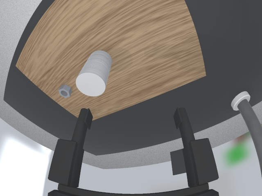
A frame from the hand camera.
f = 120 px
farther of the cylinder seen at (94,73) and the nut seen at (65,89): the nut
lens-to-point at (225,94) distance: 30.5 centimetres
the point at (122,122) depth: 41.0 centimetres
